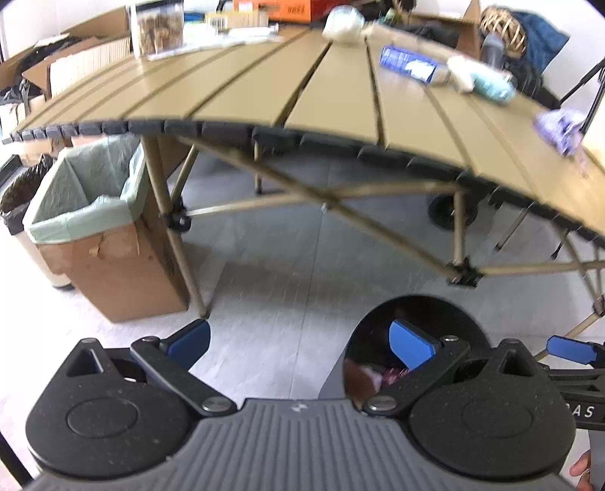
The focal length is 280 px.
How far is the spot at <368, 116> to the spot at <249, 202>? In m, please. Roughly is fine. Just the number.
0.18
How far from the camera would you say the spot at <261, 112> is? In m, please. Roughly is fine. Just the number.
0.16
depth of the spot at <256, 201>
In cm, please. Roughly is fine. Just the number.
31
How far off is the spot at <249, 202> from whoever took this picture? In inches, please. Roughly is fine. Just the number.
12
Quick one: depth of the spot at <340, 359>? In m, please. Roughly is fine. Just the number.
0.30
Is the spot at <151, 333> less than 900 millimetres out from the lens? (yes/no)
Yes
